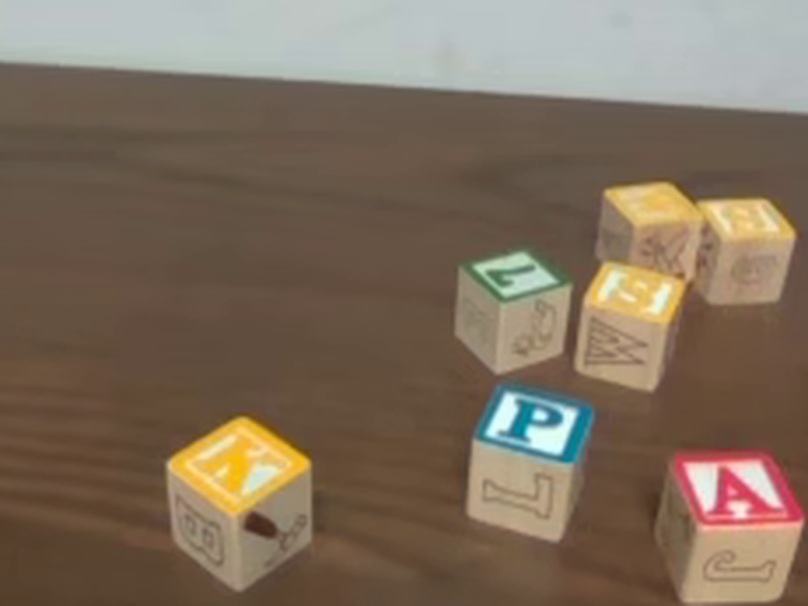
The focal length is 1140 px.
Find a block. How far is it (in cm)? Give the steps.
Location: (243, 509)
Endpoints: (205, 440), (279, 563)
Apparent size = sqrt((279 - 205)**2 + (563 - 440)**2) = 144 px
True size ~ 4.0 cm
Distance from the camera = focal length * true size / apparent size = 1140 * 4.0 / 144 = 31.7 cm
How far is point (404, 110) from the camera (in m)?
0.594
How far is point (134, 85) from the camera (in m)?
0.626
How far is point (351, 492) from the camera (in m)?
0.353
